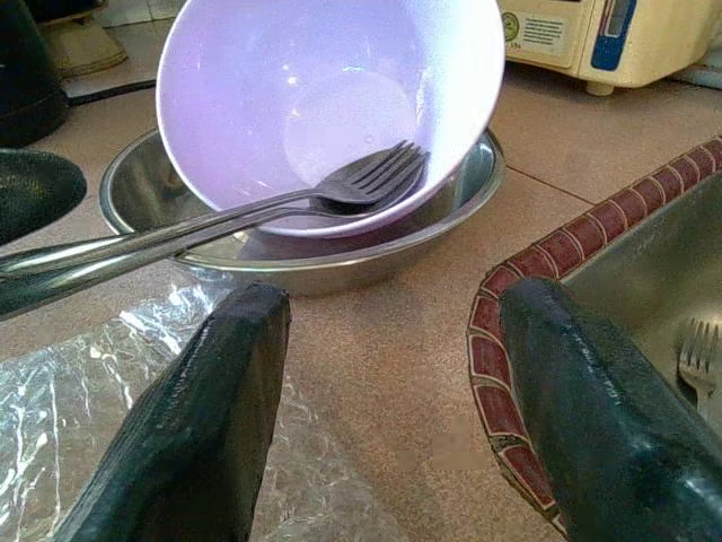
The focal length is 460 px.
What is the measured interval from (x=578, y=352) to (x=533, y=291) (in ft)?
0.078

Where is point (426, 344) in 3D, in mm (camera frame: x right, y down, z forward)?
(24, 28, 160)

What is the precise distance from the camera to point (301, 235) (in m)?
0.167

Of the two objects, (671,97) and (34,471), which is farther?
(671,97)

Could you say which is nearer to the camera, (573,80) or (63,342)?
(63,342)

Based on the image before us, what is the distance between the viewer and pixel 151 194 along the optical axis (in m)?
0.212

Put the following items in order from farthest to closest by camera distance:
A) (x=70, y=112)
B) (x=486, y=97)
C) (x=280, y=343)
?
(x=70, y=112) → (x=486, y=97) → (x=280, y=343)

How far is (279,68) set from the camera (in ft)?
0.734

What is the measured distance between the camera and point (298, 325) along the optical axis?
17.0 centimetres

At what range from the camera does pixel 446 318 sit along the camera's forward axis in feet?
0.554

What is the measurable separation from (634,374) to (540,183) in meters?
0.195

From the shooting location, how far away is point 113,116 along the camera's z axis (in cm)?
36.1

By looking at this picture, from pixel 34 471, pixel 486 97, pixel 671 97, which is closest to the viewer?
pixel 34 471

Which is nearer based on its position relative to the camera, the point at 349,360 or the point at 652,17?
the point at 349,360

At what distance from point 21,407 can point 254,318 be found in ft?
0.387

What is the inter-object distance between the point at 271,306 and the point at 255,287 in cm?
1.0

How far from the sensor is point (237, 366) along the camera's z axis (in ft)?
0.219

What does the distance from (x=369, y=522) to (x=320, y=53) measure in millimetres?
205

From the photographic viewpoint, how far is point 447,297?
0.178 meters

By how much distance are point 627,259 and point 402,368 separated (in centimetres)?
15.3

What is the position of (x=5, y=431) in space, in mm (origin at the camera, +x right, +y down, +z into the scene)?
(-108, 51, 139)

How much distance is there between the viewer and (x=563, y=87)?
34.1 cm

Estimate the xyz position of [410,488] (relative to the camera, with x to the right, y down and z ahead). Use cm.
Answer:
(1.4, 5.9, 12.1)
